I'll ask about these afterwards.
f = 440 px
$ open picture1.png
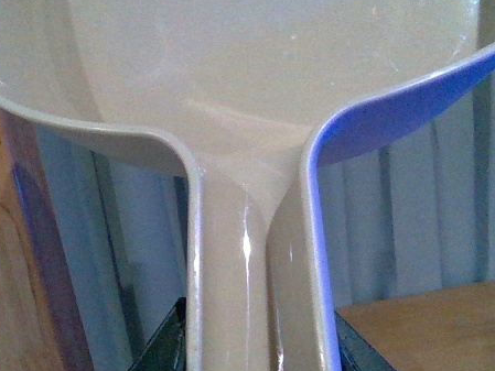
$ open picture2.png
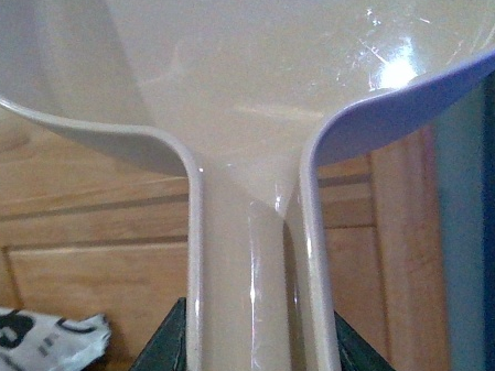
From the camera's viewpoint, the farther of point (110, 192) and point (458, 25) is point (110, 192).
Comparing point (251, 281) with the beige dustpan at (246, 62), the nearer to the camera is point (251, 281).
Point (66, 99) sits 7.5 in from the camera.
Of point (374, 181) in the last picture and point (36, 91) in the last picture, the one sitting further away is point (374, 181) in the last picture.
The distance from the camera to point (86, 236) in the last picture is 24.2 in.
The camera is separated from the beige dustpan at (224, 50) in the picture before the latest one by 7.8 in.
